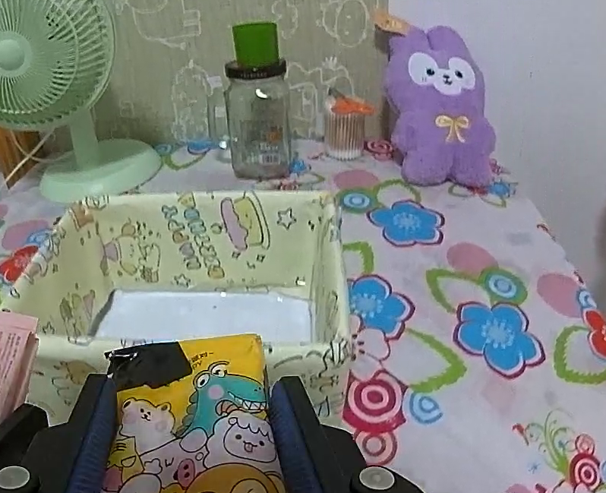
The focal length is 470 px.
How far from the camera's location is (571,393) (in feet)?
1.003

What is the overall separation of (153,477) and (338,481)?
4.5cm

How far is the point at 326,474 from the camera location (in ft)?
0.262

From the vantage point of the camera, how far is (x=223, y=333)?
341mm

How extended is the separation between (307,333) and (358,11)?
1.549 ft

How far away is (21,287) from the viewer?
248 mm

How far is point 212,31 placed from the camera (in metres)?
0.611

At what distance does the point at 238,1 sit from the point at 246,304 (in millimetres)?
448

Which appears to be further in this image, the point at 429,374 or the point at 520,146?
the point at 520,146

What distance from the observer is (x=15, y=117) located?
451 mm

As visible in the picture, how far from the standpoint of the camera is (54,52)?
1.322 ft

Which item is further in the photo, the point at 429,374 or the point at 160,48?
the point at 160,48

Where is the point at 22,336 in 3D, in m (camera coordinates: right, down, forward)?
(-0.091, 0.030, 0.132)

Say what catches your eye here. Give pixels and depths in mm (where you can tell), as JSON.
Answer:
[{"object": "cartoon tissue pack", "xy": [196, 479], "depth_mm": 94}, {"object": "fabric box", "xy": [317, 282]}]

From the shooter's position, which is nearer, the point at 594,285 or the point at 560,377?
the point at 560,377

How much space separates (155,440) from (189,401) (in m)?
0.014

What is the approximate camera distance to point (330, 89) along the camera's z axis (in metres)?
0.661

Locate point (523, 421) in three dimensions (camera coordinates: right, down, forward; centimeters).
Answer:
(16.2, 11.7, 28.9)
